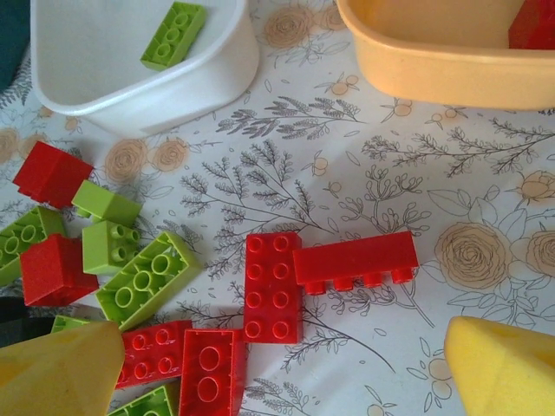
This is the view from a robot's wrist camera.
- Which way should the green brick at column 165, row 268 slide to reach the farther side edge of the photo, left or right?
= right
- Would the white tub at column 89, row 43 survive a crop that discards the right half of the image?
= yes
